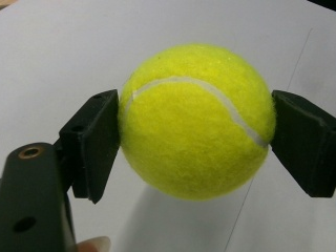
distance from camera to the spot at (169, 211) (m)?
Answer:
It's about 0.161 meters away.
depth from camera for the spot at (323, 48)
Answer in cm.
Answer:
The depth is 26.6 centimeters.
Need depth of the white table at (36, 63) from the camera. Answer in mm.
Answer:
I'd estimate 219 millimeters.
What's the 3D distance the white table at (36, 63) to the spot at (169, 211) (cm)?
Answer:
They're about 18.2 centimeters apart.
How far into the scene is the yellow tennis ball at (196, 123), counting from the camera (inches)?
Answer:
Approximately 3.4 inches.
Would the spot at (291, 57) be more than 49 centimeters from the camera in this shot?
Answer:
no
